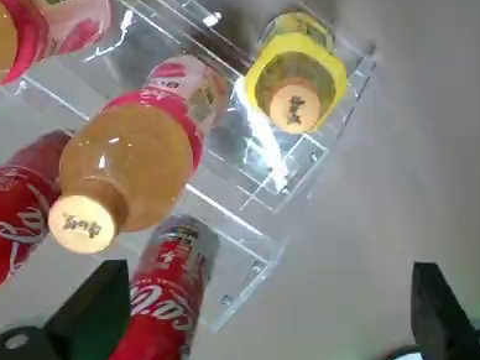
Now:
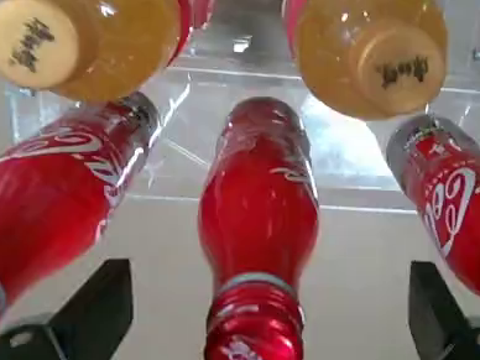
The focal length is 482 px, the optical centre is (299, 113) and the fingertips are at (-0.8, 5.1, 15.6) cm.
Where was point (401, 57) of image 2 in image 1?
[83, 217]
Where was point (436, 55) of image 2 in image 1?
[108, 228]
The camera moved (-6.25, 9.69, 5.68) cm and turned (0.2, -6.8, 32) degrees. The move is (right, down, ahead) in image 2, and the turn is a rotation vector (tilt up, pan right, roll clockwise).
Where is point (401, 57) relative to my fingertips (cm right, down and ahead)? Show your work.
Match in image 1: (83, 217)
Lens distortion: small
Corrected for the turn = (83, 217) rotated by (-0.2, 6.8, -32) degrees = (229, 295)
Parallax in y = 295 − 57 = 238 px
Pixels from centre = 295 − 113 = 182 px
Depth = (focal length × move down − pixels from centre × move ahead) ÷ parallax = (482 × 9.69 − 182 × 5.68) ÷ 238 = (4670.58 − 1033.76) ÷ 238 = 3636.82 ÷ 238 = 15.3 cm
Right of the camera = (x − centre x) × depth ÷ focal length = (401 − 299) × 15.3 ÷ 482 = 3.2 cm
Down from the camera = (y − centre y) × depth ÷ focal length = (57 − 113) × 15.3 ÷ 482 = -1.8 cm
Offset = (right, down, depth) − fingertips = (3.2, -1.8, 15.3) − (-0.8, 5.1, 15.6) = (4.0, -6.9, -0.3) cm
Between the fingers? no
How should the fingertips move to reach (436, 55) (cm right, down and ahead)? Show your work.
Match in image 1: (108, 228)
Lens distortion: small
Corrected for the turn = (108, 228) rotated by (-0.2, 6.8, -32) degrees = (255, 292)
Parallax in y = 292 − 55 = 237 px
Pixels from centre = 292 − 113 = 179 px
Depth = (focal length × move down − pixels from centre × move ahead) ÷ parallax = (482 × 9.69 − 179 × 5.68) ÷ 237 = (4670.58 − 1016.72) ÷ 237 = 3653.86 ÷ 237 = 15.4 cm
Right of the camera = (x − centre x) × depth ÷ focal length = (436 − 299) × 15.4 ÷ 482 = 4.4 cm
Down from the camera = (y − centre y) × depth ÷ focal length = (55 − 113) × 15.4 ÷ 482 = -1.9 cm
Offset = (right, down, depth) − fingertips = (4.4, -1.9, 15.4) − (-0.8, 5.1, 15.6) = (5.2, -7.0, -0.2) cm
Between the fingers? no
